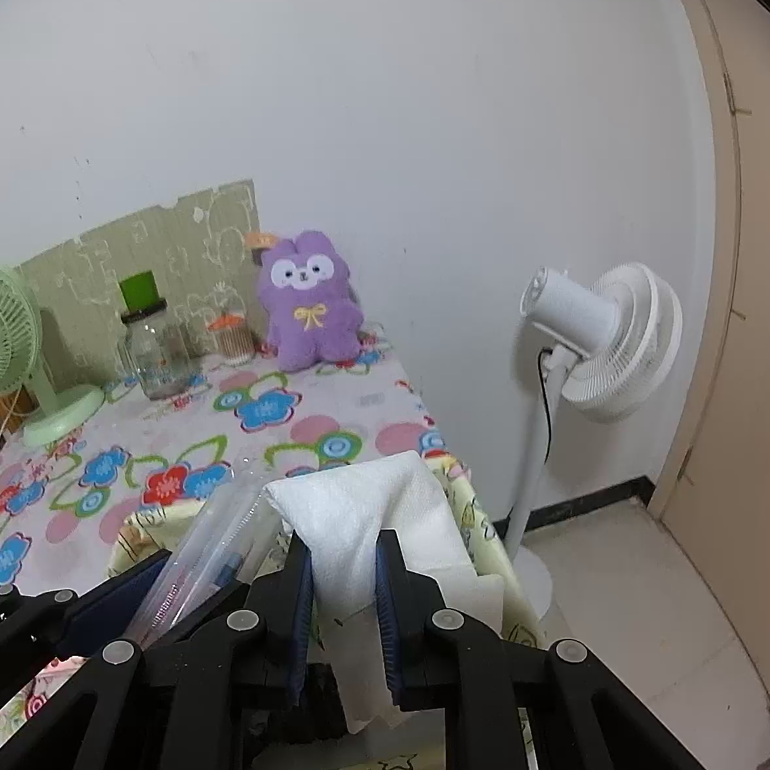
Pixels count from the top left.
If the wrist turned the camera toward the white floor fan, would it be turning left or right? right
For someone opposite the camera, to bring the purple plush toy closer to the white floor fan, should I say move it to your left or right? left
